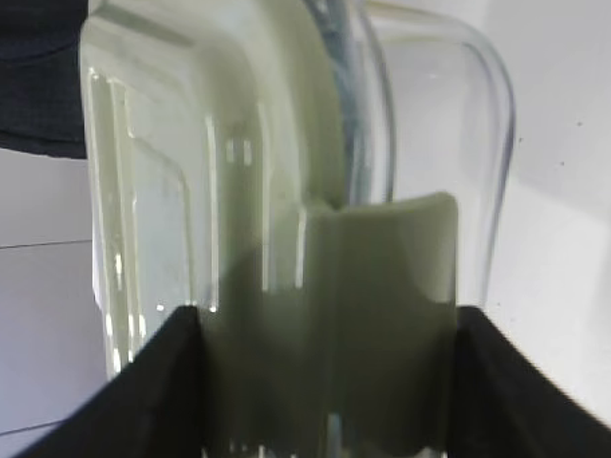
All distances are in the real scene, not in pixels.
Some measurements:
how far is it pixel [312, 98] to pixel [60, 51]
=> About 27.3 cm.
Not the pixel distance, the real one: how far is pixel [550, 198] from pixel [345, 438]?
=> About 14.3 cm.
please estimate depth for pixel [403, 2]
=> About 26.0 cm.
For this image, determine the depth of pixel [60, 51].
=> About 31.9 cm.
how far pixel [403, 2] from pixel [299, 306]
=> About 20.4 cm.
Camera-to-pixel [550, 198] range?
=> About 20.9 cm.
Under 4 cm from the camera, pixel [299, 306]? (Y/N)
=> N.
